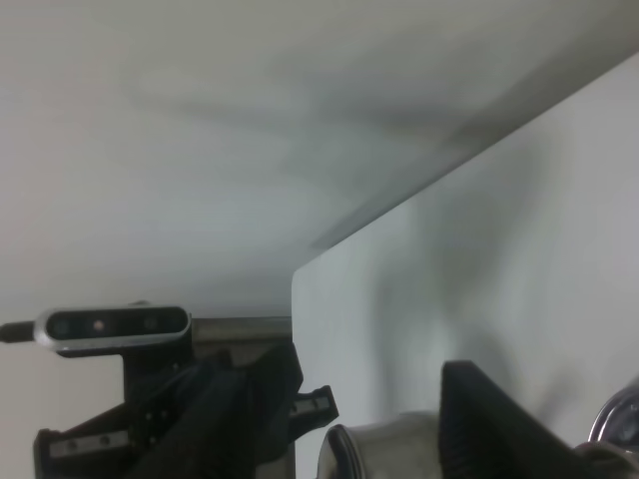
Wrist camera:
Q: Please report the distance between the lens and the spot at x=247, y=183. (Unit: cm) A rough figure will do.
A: I'd say 50 cm.
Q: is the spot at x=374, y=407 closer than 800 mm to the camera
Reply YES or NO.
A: YES
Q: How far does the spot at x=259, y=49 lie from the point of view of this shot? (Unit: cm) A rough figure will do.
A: 32 cm or so.
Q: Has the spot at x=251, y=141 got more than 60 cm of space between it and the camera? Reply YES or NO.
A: NO
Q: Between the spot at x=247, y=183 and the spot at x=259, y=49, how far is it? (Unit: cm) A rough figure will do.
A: I get 19 cm.
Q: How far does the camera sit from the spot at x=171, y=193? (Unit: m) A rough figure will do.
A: Roughly 0.51 m from the viewpoint.
